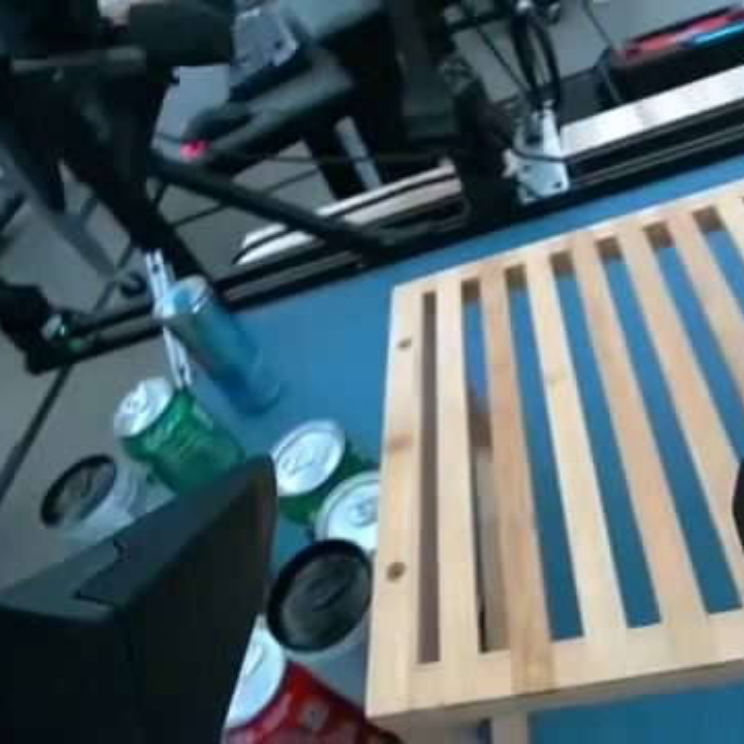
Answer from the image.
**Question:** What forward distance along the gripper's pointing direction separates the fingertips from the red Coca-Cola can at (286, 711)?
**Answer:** Estimated 139 millimetres.

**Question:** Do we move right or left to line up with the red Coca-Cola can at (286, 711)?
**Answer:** The red Coca-Cola can at (286, 711)? left.

